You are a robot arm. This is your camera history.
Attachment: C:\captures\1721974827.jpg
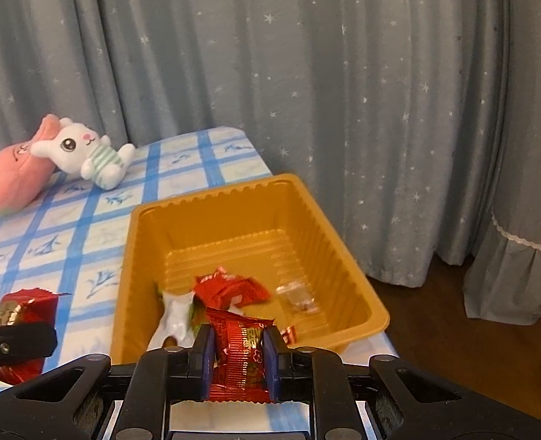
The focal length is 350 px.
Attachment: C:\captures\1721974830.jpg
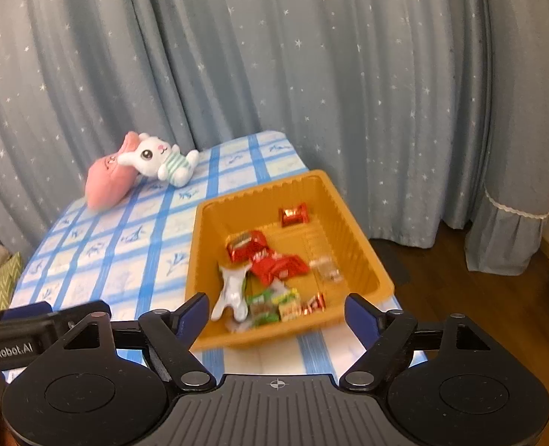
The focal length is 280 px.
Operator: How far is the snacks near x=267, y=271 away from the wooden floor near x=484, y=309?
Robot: The distance of the snacks near x=267, y=271 from the wooden floor near x=484, y=309 is about 113.4 cm.
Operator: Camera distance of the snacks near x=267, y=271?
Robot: The camera is separated from the snacks near x=267, y=271 by 35.4 cm.
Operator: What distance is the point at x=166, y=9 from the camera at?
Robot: The depth of the point at x=166, y=9 is 60.9 cm.
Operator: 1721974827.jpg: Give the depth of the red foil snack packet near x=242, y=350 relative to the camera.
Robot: The red foil snack packet near x=242, y=350 lies at roughly 12.7 cm from the camera.
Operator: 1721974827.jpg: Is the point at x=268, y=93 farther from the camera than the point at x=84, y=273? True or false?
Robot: true
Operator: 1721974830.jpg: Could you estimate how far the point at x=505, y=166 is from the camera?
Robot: The depth at the point at x=505, y=166 is 78.8 cm.
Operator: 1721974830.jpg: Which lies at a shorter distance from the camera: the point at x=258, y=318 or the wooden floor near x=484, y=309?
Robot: Between the wooden floor near x=484, y=309 and the point at x=258, y=318, the nearer to the camera turns out to be the point at x=258, y=318.
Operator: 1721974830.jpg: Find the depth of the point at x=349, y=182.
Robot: The z-distance from the camera to the point at x=349, y=182 is 107.8 cm.
